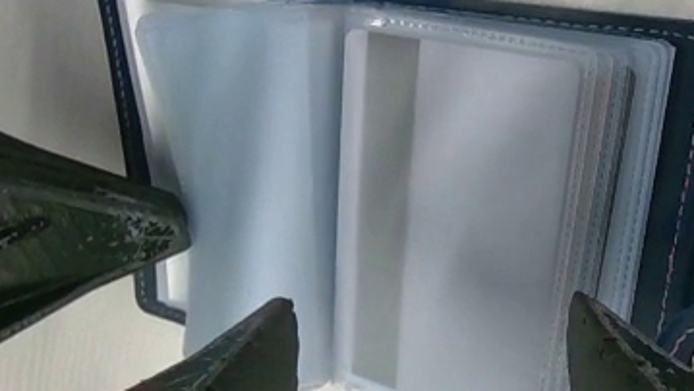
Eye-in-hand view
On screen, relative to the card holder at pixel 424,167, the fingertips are lower.
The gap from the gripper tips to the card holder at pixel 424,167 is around 3.9 cm.
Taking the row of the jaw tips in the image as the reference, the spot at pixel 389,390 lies below it.
